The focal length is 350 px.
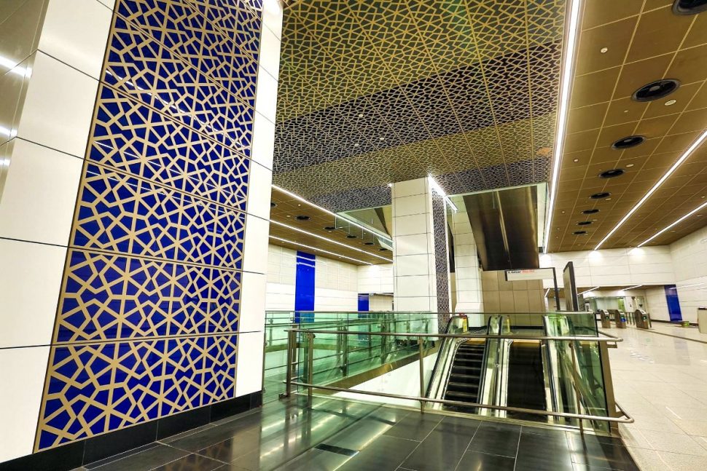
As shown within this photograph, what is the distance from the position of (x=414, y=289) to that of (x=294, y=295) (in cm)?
1146

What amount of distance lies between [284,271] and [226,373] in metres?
15.8

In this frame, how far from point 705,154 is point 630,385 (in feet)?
20.9

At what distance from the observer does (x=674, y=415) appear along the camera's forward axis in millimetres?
3762

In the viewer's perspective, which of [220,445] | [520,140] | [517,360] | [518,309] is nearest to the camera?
[220,445]

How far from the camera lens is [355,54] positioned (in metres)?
5.03

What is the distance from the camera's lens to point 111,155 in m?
2.54

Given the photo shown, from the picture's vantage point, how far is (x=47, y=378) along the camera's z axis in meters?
2.12

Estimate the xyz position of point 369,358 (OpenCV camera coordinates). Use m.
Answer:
(0.29, 2.16, 6.16)

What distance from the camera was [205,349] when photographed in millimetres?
3127

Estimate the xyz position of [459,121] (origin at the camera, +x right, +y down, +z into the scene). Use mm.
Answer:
(1997, -2155, 6617)

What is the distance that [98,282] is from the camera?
241 cm

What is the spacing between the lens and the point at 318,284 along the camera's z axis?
21766 millimetres

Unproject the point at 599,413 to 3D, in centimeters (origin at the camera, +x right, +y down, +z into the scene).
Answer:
(218, 157, 311)

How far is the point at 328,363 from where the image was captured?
194 inches

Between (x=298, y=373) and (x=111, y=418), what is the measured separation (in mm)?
2340

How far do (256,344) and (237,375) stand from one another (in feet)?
1.17

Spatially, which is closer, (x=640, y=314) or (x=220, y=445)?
(x=220, y=445)

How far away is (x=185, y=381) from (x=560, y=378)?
6.01 meters

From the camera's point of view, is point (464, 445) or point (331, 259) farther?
point (331, 259)

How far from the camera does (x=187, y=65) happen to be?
3207 mm

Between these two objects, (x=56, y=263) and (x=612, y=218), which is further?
(x=612, y=218)

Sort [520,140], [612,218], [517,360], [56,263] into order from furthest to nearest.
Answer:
[612,218] → [517,360] → [520,140] → [56,263]
